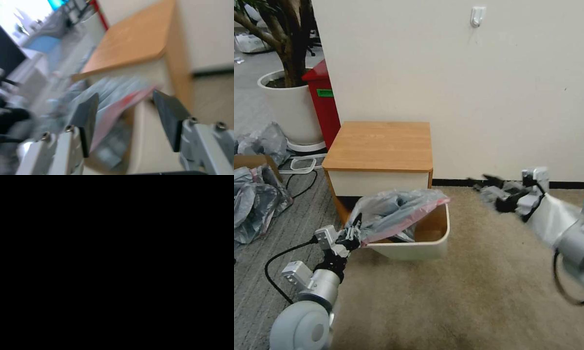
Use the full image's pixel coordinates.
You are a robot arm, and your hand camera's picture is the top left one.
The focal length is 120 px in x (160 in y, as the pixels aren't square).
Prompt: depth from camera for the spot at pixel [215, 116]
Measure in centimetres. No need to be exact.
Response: 68 cm

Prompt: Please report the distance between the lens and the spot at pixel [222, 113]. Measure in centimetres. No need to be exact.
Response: 69 cm

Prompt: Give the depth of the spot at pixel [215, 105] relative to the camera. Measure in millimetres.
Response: 705 mm

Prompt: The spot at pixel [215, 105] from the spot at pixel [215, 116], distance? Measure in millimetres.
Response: 53 mm

